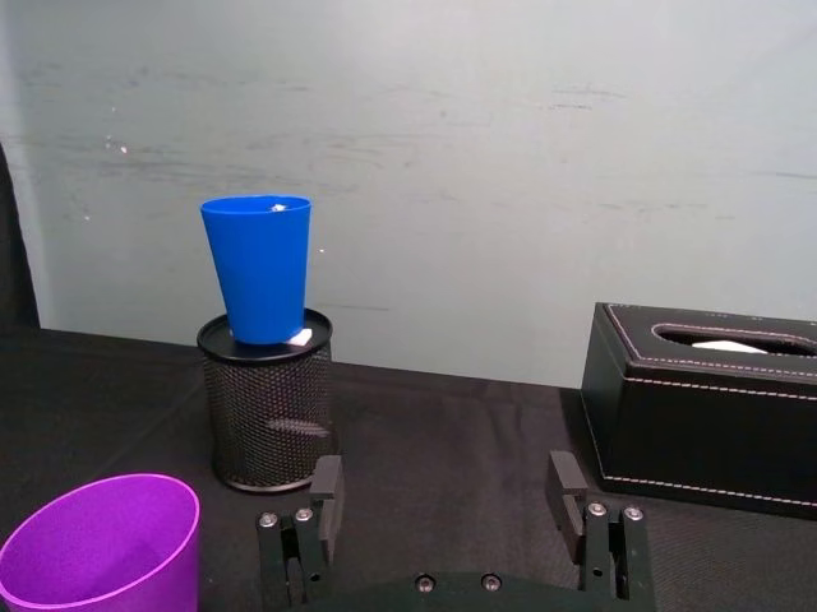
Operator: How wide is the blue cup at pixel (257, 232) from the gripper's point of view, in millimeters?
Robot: Best guess: 50 millimeters.
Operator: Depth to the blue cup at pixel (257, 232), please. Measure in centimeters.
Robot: 26.7 centimeters.
